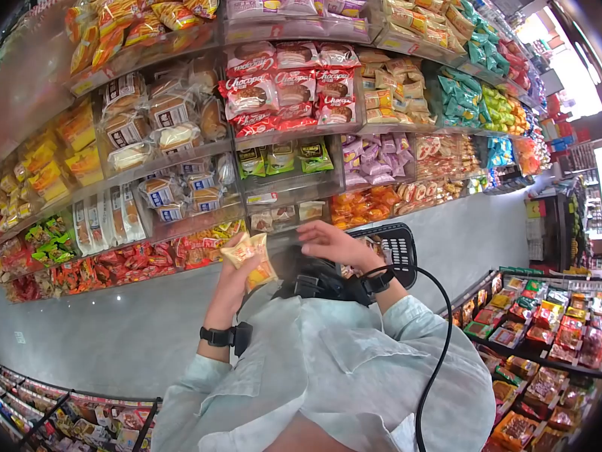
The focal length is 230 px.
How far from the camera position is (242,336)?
1.326 feet

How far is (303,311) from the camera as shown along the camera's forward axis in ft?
1.306

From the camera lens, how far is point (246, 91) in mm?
366

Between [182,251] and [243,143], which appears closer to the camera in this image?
[243,143]

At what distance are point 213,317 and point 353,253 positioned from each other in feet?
0.980

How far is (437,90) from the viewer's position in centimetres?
53.0

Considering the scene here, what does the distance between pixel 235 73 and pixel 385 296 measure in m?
0.526

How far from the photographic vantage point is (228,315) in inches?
16.11

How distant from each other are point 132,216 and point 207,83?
421 millimetres

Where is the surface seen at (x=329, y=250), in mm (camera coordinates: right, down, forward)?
(57, 49, 453)

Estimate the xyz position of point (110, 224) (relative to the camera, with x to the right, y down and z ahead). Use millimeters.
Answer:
(-599, -7, 546)

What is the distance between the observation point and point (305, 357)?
0.900ft

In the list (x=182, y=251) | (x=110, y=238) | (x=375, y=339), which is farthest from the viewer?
(x=182, y=251)

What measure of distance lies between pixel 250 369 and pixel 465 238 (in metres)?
2.382

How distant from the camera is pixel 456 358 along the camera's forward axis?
0.232 m

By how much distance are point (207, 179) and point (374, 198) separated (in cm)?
63.7

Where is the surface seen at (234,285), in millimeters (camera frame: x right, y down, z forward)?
(-124, 111, 411)

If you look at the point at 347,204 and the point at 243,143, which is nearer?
the point at 243,143

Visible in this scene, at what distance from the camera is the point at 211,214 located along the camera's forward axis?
746mm

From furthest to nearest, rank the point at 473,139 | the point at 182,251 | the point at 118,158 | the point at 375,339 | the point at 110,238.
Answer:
1. the point at 473,139
2. the point at 182,251
3. the point at 110,238
4. the point at 118,158
5. the point at 375,339

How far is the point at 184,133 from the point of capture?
1.254 ft

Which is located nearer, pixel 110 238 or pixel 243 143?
pixel 243 143

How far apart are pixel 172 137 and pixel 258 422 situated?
0.471m
